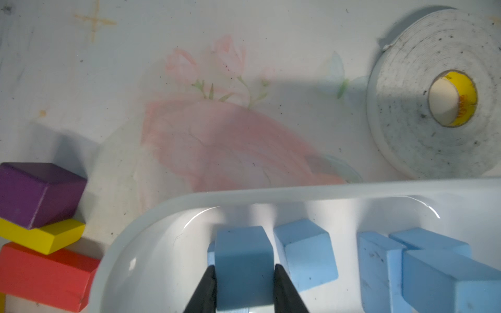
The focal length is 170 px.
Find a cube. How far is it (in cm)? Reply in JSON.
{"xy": [40, 189], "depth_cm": 10.8}
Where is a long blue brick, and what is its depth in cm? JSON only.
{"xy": [380, 251], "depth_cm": 11.6}
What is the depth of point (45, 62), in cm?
12.4
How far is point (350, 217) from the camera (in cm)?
13.6
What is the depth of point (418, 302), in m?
0.102
